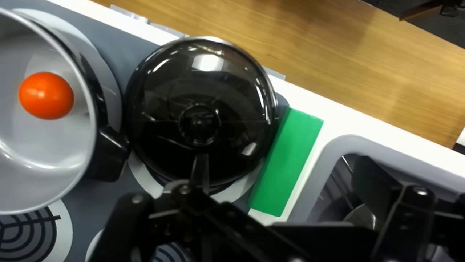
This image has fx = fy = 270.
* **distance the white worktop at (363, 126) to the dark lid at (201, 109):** 14 centimeters
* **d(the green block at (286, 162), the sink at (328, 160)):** 4 centimeters
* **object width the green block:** 3 centimeters
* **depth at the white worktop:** 22 centimeters
